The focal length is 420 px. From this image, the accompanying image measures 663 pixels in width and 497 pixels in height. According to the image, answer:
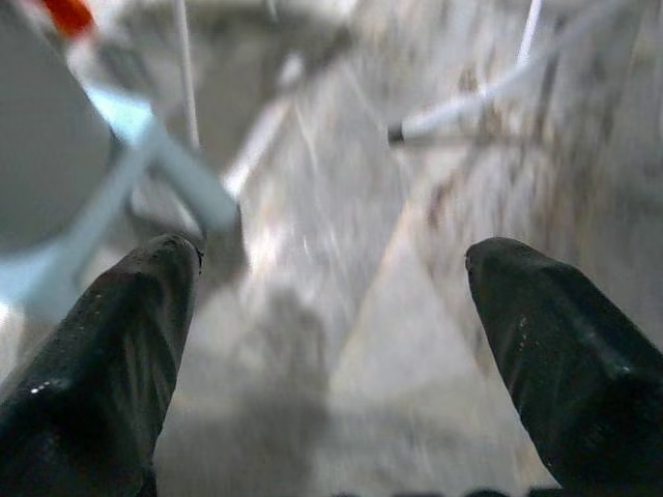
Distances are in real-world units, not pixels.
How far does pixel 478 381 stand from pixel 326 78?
26.77 inches

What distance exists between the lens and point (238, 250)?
77.1cm

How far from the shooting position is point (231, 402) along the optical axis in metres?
0.67

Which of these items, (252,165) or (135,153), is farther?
(252,165)

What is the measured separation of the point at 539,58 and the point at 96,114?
64.7 centimetres

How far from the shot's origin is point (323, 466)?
0.62m

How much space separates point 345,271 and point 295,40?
0.58 meters

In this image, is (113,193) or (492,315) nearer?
(492,315)

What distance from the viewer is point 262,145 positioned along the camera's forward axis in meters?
0.86

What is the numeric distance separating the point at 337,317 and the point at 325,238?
0.15m

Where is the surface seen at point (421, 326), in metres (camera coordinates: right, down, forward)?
(0.146, 0.135, 0.685)

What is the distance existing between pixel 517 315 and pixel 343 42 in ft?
3.28

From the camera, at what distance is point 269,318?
28.20 inches

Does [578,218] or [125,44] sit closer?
[578,218]

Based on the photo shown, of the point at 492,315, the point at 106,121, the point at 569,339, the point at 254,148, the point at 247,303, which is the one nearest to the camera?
the point at 569,339

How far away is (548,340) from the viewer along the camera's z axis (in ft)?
0.23

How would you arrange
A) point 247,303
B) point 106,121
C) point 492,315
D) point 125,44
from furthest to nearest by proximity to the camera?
point 125,44 → point 247,303 → point 106,121 → point 492,315

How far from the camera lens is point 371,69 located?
0.92m

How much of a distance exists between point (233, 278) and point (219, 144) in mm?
297

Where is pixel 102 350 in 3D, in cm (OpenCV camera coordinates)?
(-3.2, 1.5, 5.8)

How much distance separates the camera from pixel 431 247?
2.423 feet

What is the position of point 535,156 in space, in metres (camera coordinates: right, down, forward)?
(0.391, -0.167, 0.804)

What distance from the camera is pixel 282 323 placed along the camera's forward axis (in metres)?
0.71
